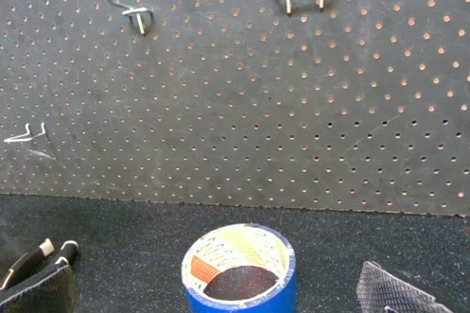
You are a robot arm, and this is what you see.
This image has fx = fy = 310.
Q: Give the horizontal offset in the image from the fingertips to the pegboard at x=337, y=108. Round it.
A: right 10 cm
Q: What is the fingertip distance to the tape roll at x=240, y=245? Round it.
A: 19 cm
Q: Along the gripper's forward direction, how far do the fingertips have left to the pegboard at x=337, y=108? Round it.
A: 23 cm
